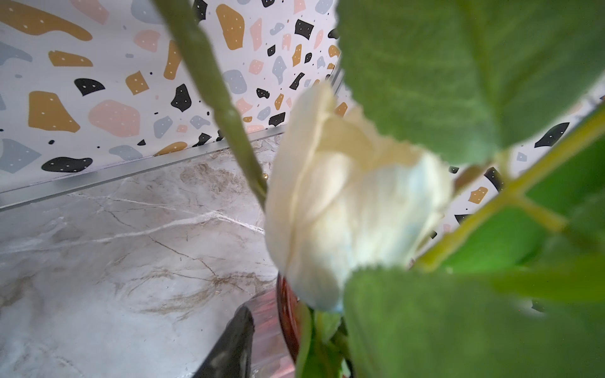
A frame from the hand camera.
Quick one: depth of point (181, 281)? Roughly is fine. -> Depth: 27 cm.
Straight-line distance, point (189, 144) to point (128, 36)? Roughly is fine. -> That's roughly 19 cm.
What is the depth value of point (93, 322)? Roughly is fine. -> I'd say 22 cm.
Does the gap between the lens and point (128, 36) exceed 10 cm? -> Yes.
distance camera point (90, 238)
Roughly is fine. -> I'd estimate 26 cm.
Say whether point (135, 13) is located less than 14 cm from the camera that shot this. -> No.
